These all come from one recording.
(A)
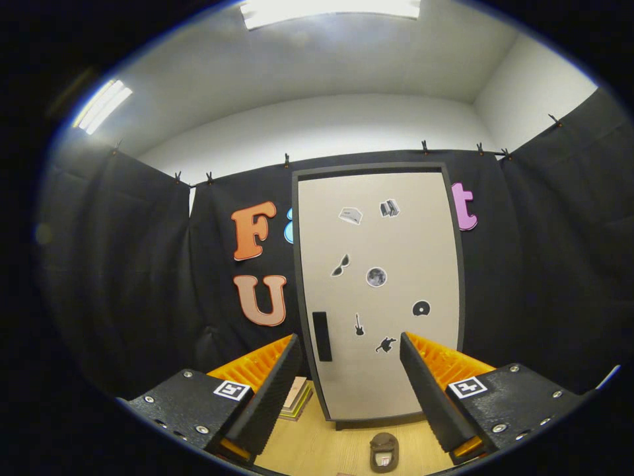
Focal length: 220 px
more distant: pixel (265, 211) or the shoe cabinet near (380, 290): pixel (265, 211)
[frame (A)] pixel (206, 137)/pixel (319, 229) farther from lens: pixel (206, 137)
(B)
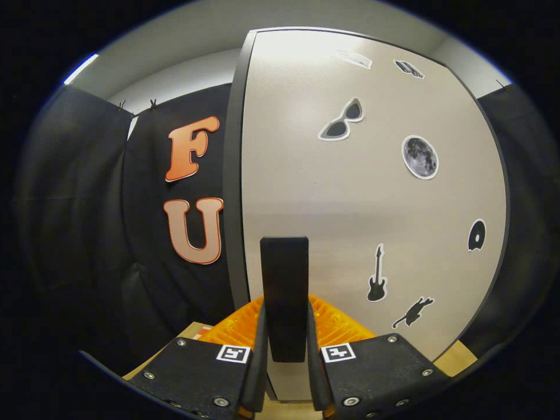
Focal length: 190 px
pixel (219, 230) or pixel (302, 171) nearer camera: pixel (302, 171)
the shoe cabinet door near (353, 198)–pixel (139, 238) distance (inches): 35.9
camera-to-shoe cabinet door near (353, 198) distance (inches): 5.5
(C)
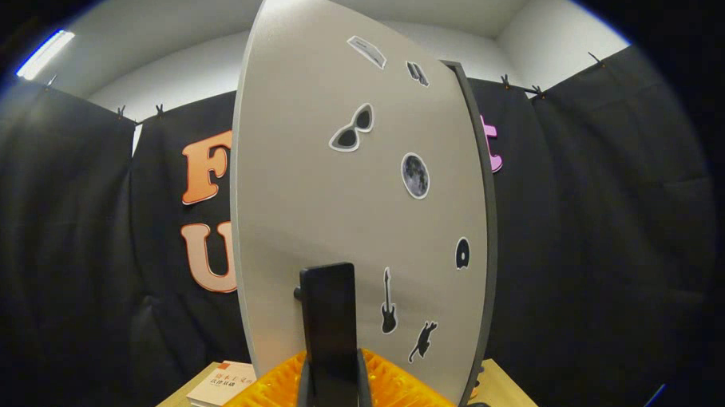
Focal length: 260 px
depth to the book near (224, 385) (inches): 16.5
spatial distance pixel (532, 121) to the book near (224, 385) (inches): 59.7
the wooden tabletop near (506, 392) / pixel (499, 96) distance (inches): 48.7
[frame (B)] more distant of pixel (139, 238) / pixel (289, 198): pixel (139, 238)
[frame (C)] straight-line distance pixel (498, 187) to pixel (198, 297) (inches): 46.7
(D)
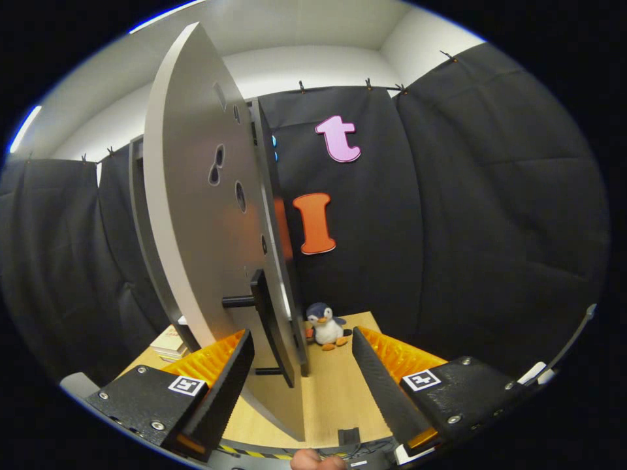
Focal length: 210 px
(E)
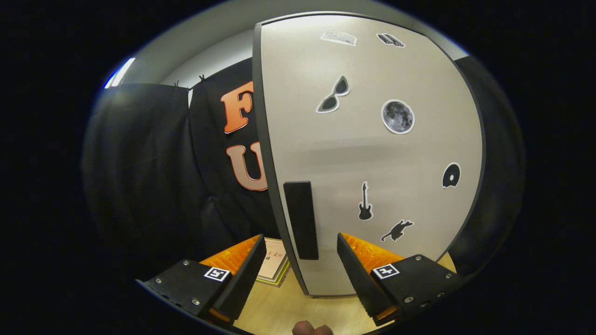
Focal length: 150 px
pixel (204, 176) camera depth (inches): 32.0
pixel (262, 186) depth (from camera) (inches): 30.2
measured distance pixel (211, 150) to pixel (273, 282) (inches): 33.5
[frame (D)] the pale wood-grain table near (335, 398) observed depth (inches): 16.9
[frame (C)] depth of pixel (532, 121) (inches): 36.0
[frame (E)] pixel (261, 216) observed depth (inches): 32.4
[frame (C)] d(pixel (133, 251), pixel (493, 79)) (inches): 70.9
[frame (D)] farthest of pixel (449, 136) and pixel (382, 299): pixel (382, 299)
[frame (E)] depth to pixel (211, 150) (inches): 31.4
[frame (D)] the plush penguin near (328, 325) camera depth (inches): 27.3
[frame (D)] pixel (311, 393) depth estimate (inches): 18.0
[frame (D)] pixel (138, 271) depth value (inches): 34.8
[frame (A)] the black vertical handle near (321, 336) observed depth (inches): 16.3
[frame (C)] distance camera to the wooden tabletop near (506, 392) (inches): 18.3
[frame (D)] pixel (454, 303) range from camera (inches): 32.7
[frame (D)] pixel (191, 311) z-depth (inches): 4.5
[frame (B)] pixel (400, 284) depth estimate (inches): 5.4
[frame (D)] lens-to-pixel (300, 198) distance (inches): 35.4
